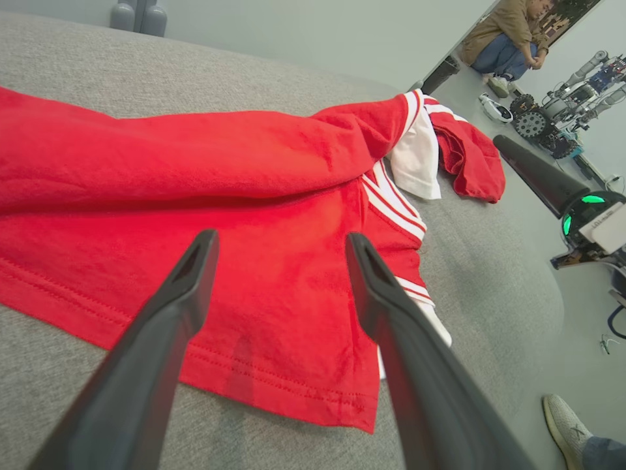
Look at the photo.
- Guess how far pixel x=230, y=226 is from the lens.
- 0.188 meters
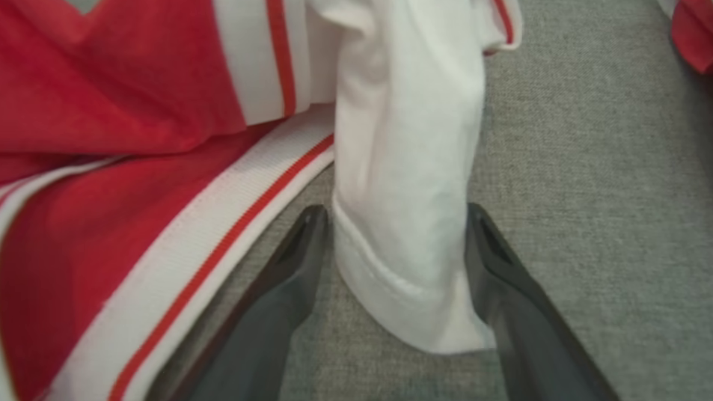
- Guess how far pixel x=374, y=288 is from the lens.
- 0.092 meters
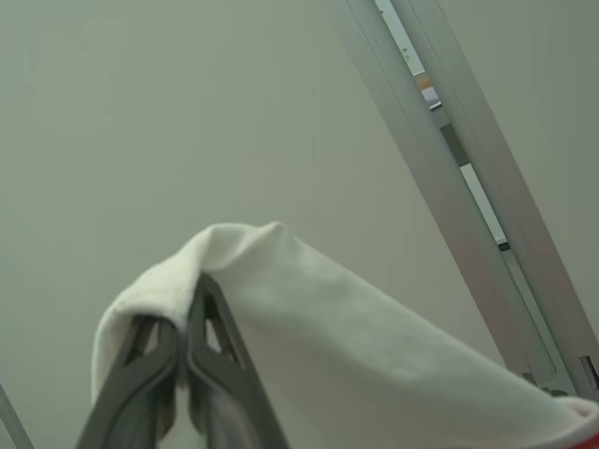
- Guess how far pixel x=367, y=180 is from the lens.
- 0.504 meters
